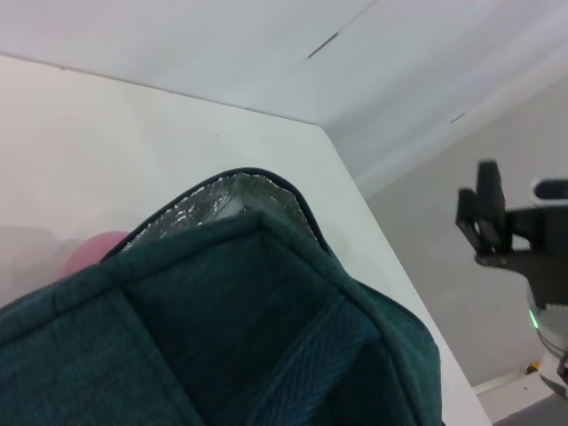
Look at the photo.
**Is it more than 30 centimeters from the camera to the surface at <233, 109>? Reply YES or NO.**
YES.

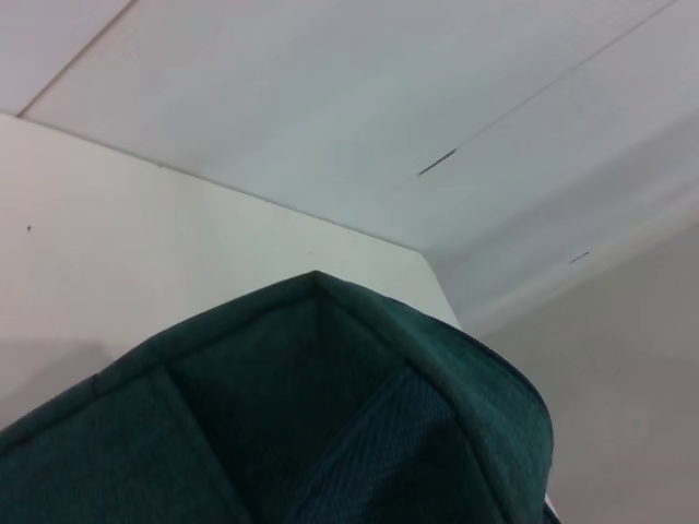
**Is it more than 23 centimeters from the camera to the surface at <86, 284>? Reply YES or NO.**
YES.

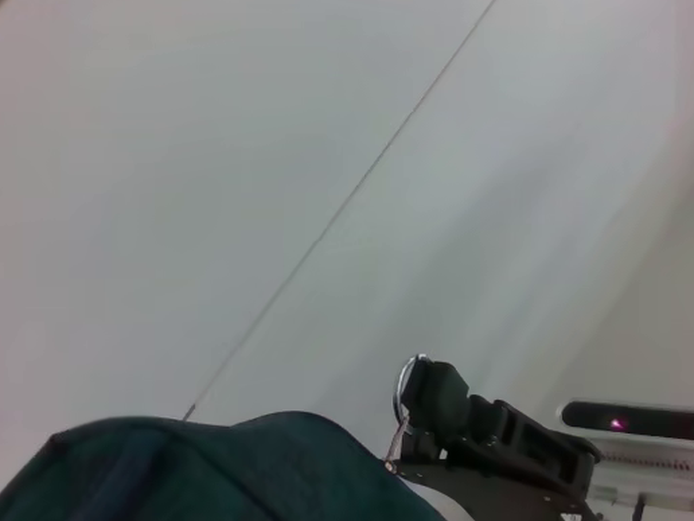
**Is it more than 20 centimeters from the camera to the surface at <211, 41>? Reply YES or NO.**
YES.

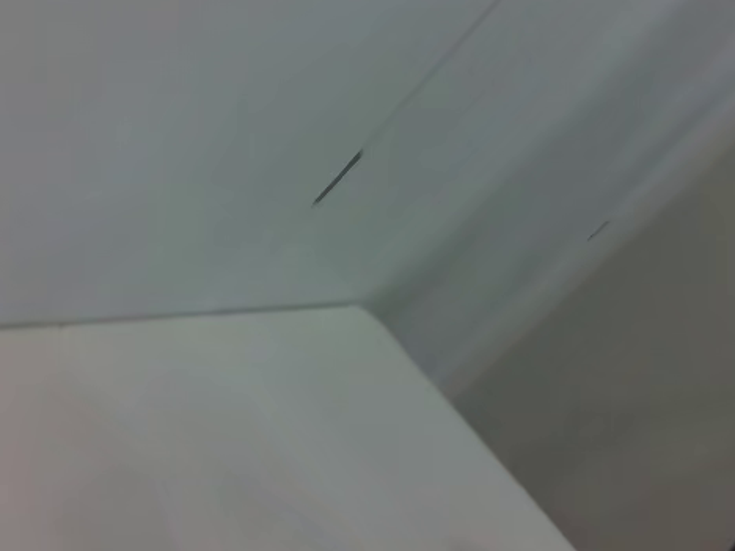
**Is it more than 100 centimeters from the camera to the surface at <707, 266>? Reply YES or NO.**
YES.

